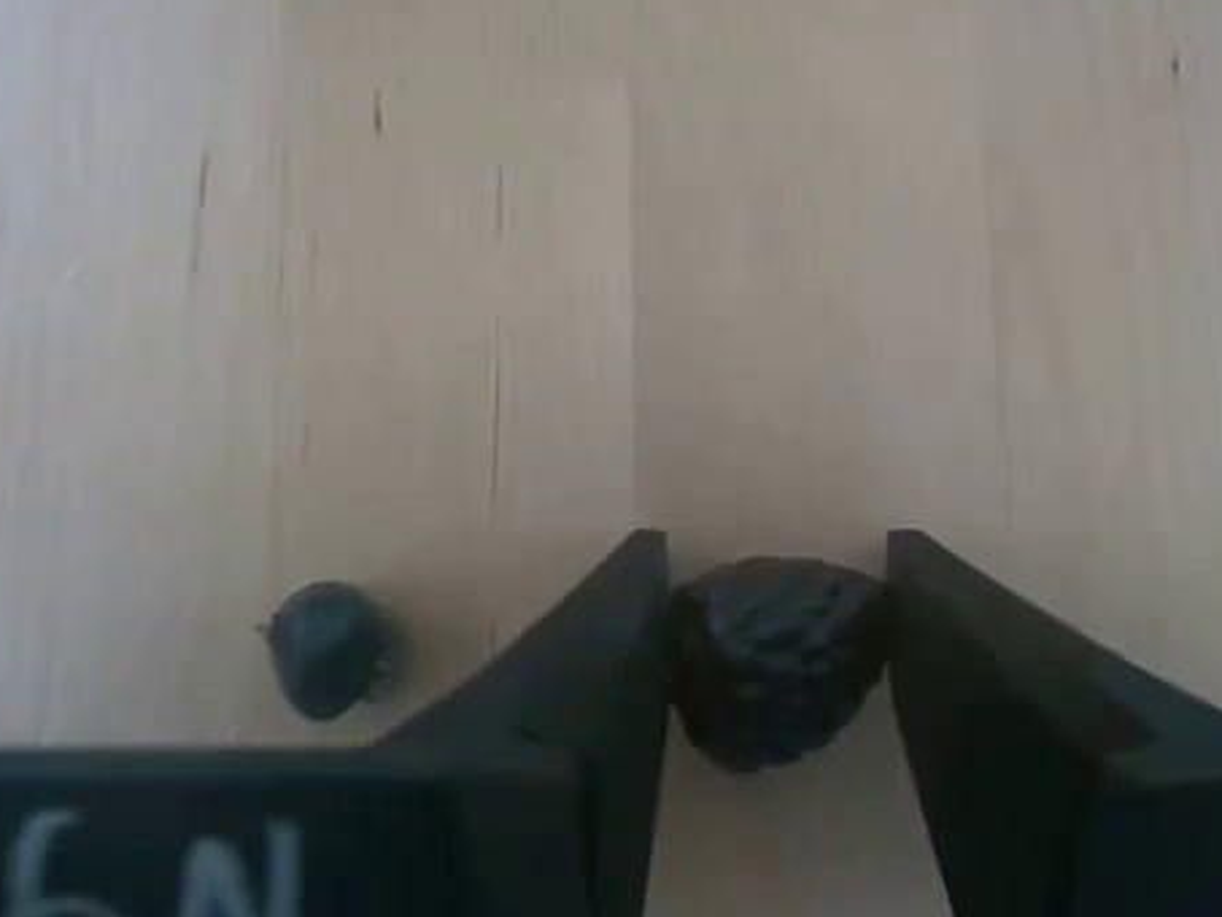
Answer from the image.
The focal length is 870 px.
> Tell me if the dark bumpy berry is wider than 4.8 cm.
no
> Work out how far the dark bumpy berry is from the camera's viewpoint. Reply in plain English.
It's 8.8 cm away.
